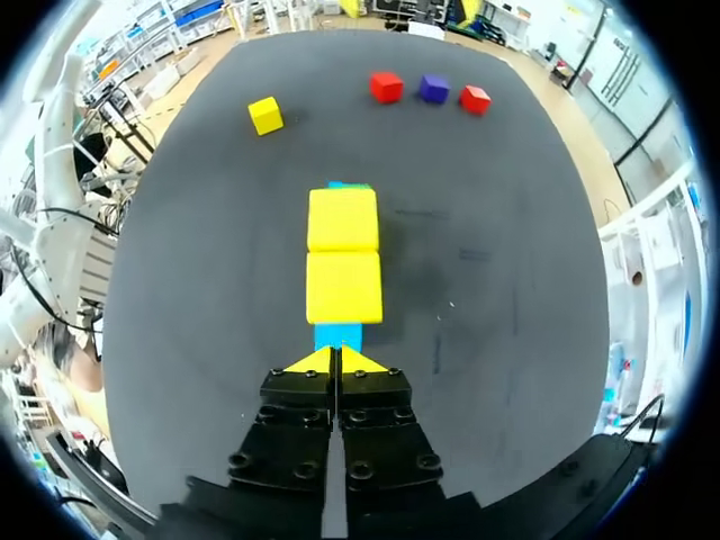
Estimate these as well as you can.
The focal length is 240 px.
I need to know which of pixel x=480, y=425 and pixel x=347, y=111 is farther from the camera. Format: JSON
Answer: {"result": "pixel x=347, y=111"}
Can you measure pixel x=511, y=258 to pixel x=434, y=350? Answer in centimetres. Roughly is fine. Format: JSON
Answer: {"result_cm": 12}
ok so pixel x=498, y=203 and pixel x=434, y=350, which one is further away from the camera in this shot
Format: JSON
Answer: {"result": "pixel x=498, y=203"}
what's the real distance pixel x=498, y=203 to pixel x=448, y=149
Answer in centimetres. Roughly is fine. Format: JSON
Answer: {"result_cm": 8}
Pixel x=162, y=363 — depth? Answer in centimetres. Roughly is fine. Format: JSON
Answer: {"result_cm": 17}
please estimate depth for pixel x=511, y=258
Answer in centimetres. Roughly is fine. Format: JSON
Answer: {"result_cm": 19}
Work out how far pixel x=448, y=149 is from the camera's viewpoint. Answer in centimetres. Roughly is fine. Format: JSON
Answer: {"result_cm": 23}
